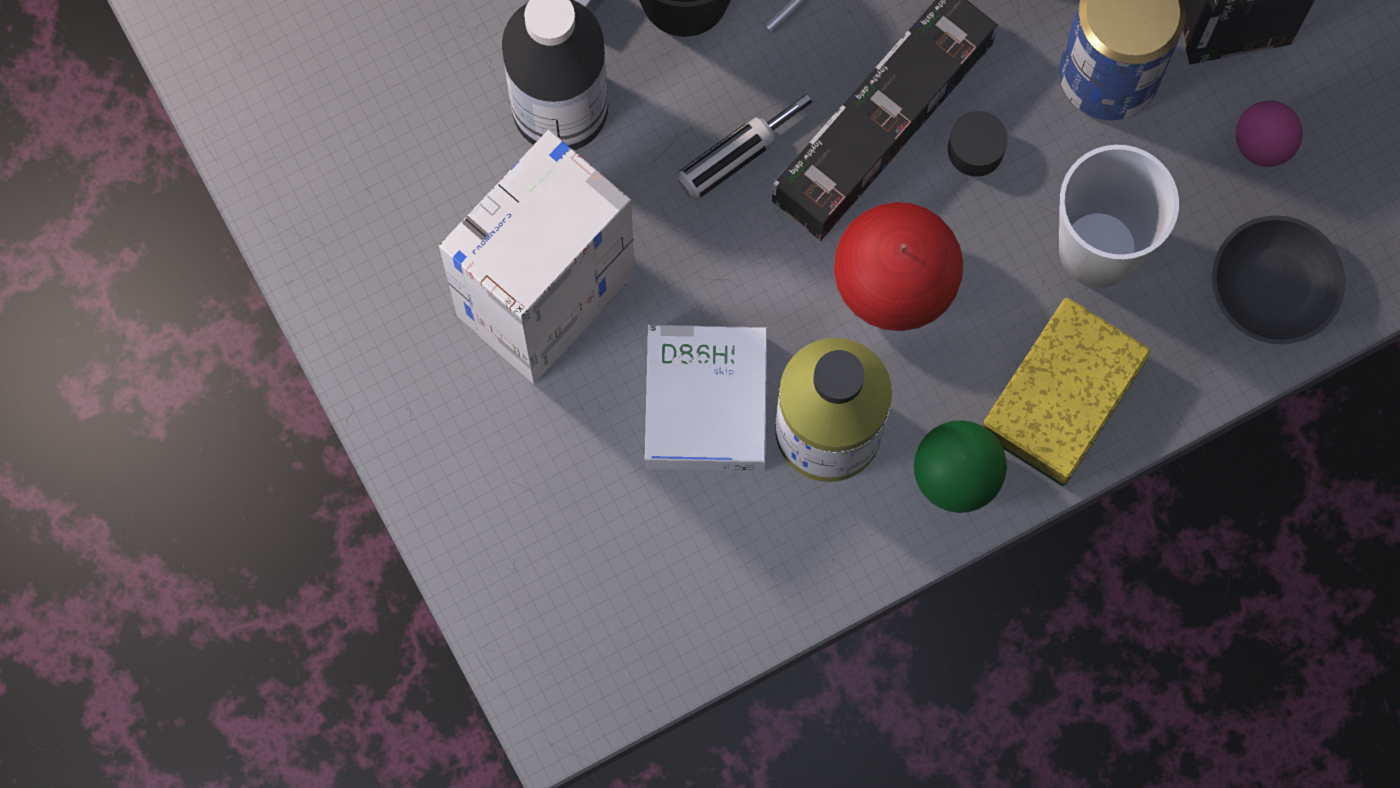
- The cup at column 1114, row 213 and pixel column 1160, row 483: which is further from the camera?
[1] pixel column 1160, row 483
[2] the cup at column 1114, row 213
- 1
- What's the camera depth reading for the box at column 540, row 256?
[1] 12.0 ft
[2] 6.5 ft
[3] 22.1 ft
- 2
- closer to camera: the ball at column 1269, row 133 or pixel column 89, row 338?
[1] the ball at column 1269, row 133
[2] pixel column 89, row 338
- 1
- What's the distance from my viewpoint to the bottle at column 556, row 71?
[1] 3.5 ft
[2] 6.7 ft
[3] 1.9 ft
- 2
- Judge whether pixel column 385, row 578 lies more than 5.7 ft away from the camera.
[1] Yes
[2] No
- 1
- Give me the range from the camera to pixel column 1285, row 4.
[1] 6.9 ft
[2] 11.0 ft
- 1
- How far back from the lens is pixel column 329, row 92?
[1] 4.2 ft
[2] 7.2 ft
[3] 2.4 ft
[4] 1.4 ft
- 2
